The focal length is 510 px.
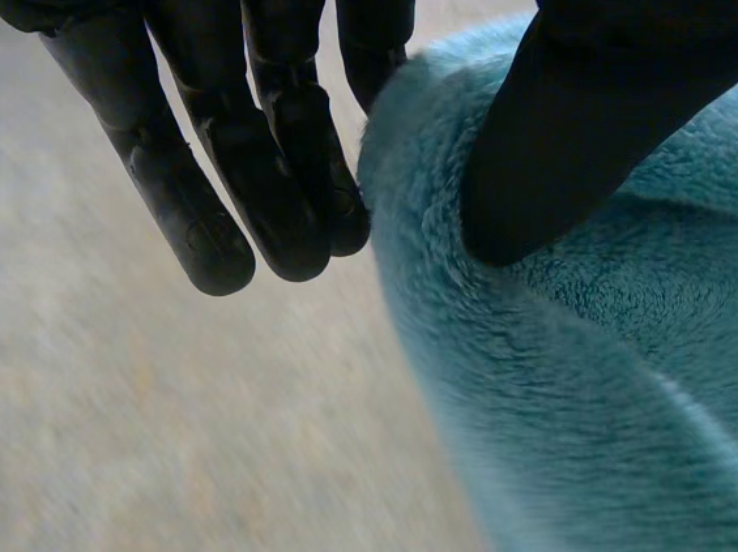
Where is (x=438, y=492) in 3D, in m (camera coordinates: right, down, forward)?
(0.080, 0.251, 0.588)

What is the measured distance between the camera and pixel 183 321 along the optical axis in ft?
2.157

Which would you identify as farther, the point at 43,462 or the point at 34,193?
the point at 34,193

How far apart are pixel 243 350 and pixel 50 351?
24.7 centimetres

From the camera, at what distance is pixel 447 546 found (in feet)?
1.860

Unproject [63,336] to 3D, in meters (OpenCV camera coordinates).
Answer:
(-0.394, 0.078, 0.646)

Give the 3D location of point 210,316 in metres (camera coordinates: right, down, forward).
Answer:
(-0.206, 0.053, 0.661)

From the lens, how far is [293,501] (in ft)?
1.898

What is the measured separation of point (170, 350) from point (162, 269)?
11.6cm

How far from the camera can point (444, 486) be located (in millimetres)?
591

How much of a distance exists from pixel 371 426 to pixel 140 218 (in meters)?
0.431

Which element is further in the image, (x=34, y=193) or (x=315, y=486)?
(x=34, y=193)

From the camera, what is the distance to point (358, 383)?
0.634 metres

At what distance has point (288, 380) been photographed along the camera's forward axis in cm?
63.2

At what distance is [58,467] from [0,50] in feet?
2.281

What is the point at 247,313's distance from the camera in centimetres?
66.4

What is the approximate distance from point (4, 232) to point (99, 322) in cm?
20.7

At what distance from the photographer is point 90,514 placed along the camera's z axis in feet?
1.857

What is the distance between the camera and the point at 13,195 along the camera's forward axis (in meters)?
0.726

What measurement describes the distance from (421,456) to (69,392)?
438 millimetres
